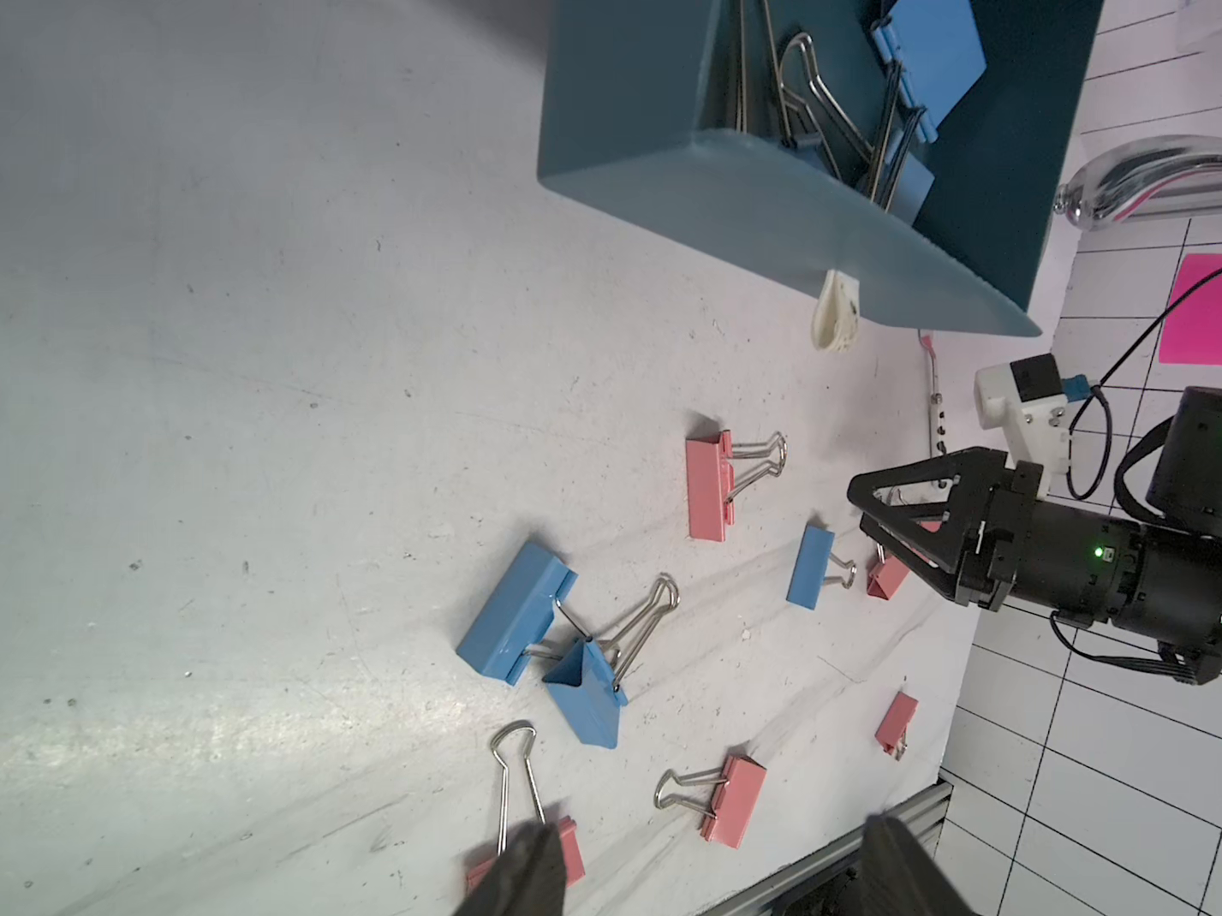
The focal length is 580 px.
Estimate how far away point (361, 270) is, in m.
0.182
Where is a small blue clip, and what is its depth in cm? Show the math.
Location: (813, 558)
Edges: (813, 608), (834, 538)
Span in the image = √((834 − 813)² + (608 − 538)²) = 73 px
Actual span ≈ 4.9 cm
Depth = focal length × actual span / span in the image = 580 × 4.9 / 73 = 38.9 cm
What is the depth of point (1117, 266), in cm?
72.0
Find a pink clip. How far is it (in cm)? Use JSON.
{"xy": [893, 729], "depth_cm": 55.7}
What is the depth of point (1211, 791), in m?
0.607
